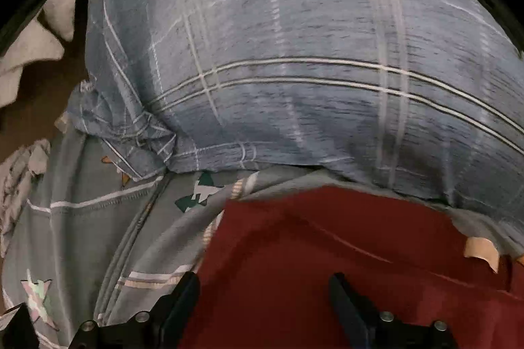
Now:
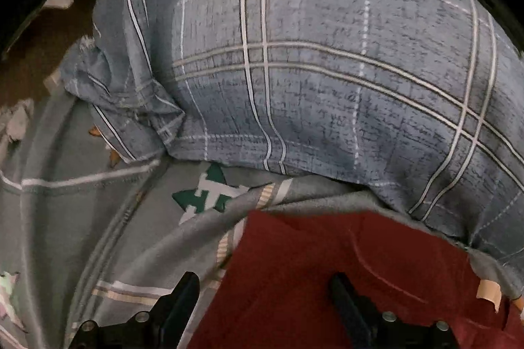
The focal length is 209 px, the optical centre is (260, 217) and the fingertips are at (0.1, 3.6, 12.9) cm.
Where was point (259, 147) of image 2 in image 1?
[236, 151]
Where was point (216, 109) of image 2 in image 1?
[197, 127]
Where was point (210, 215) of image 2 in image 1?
[198, 209]
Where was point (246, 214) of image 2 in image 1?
[225, 205]
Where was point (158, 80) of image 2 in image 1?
[150, 112]
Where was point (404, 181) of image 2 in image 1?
[354, 153]
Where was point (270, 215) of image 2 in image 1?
[243, 203]
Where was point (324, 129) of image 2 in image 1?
[270, 126]
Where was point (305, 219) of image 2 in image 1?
[272, 203]
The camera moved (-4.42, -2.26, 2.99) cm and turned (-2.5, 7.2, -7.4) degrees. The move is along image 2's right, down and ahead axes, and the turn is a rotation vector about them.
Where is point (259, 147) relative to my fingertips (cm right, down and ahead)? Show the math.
Same point in image 1: (236, 151)
Lens distortion: small
Without the rotation = (236, 151) rotated by (2.5, -7.2, 7.4) degrees = (218, 135)
Parallax in x = 218 − 259 = -41 px
Pixels from centre = 218 − 260 = -42 px
Depth = (focal length × move right − pixels from centre × move ahead) / parallax = (209 × (-4.42) − (-42) × 2.99) / (-41) = (-923.78 − (-125.58)) / (-41) = -798.2 / (-41) = 19.5 cm
Right of the camera ≈ -0.1 cm
Down from the camera ≈ -6.8 cm
Offset = (right, down, depth) − fingertips = (-0.1, -6.8, 19.5) − (0.1, 3.6, 12.9) = (-0.2, -10.4, 6.6) cm
Between the fingers? no
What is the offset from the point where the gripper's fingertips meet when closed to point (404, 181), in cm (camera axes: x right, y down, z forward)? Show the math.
Same point in image 1: (354, 153)
Lens distortion: too large to triangulate
Estimated depth ≈ 12.6 cm
Right of the camera ≈ 10.6 cm
Down from the camera ≈ -2.6 cm
Offset = (right, down, depth) − fingertips = (10.6, -2.6, 12.6) − (0.1, 3.6, 12.9) = (10.5, -6.2, -0.3) cm
Between the fingers? no
